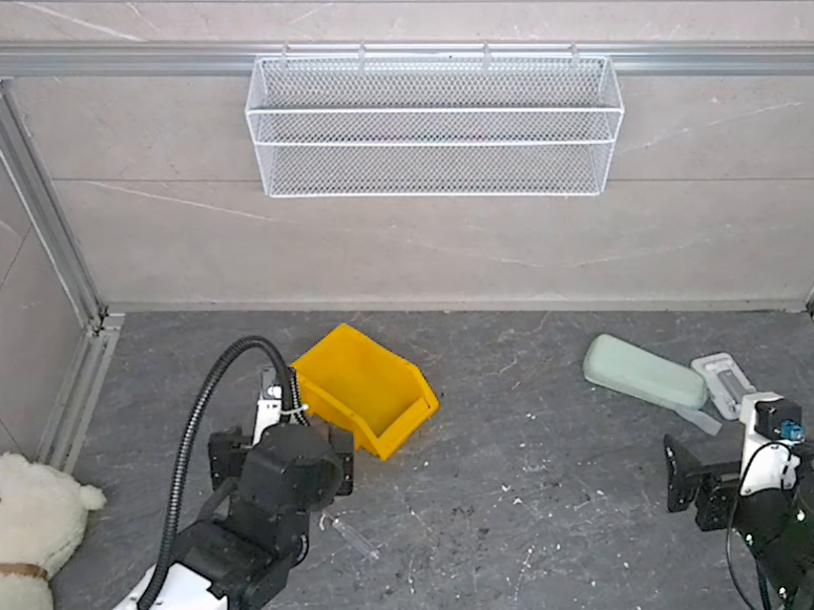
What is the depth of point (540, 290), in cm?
126.1
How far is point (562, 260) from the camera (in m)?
1.207
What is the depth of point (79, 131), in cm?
102.1
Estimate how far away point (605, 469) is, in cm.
104.5
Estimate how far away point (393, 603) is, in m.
0.921
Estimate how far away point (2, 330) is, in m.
1.022
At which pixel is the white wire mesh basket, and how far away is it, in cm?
(306, 139), 95.8 cm
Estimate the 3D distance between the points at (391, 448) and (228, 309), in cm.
40.7
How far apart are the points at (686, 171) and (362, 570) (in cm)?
70.8
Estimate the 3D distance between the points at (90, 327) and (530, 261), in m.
0.728
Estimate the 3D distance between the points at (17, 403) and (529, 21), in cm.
84.2
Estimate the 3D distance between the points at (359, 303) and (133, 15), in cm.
52.4
